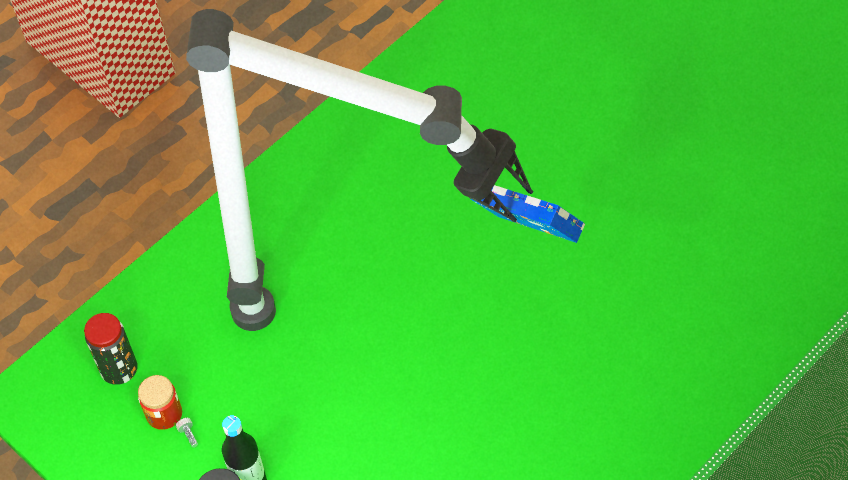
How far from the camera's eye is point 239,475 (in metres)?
2.868

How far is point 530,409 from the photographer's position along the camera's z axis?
3.016 meters

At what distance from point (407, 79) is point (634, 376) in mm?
805

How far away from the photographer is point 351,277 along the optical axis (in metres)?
3.182

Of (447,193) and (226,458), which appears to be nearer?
(226,458)

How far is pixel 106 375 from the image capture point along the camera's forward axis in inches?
120.03

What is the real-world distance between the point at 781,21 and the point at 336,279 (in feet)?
3.543

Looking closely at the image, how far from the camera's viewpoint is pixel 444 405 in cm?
302.8

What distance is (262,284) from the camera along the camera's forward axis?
3.044 meters

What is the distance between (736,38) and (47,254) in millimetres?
1752

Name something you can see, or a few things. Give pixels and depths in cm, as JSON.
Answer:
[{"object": "box", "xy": [537, 214], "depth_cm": 275.8}, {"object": "jar", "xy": [159, 402], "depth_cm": 294.9}]

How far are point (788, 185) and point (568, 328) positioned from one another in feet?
1.749

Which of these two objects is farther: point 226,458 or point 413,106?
point 226,458

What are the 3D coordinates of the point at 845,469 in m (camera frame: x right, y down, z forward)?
(0.883, 0.481, 3.533)

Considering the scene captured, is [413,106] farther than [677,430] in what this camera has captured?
No

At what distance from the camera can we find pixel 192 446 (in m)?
2.989

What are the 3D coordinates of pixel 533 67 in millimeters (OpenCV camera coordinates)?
(223, -351, 3432)

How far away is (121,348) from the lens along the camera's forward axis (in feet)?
9.808
